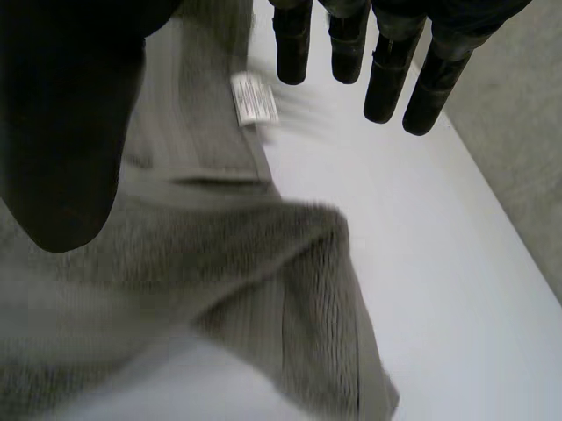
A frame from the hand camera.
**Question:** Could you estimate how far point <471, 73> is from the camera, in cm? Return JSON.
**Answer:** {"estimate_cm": 72}

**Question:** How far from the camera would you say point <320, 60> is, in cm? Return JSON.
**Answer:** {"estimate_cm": 49}

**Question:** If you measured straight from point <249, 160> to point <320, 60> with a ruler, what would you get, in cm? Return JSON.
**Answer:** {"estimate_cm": 29}

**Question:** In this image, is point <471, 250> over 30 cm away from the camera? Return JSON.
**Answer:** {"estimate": true}

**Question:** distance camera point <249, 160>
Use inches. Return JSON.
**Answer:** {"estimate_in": 11}

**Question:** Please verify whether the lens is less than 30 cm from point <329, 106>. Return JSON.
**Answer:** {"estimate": false}

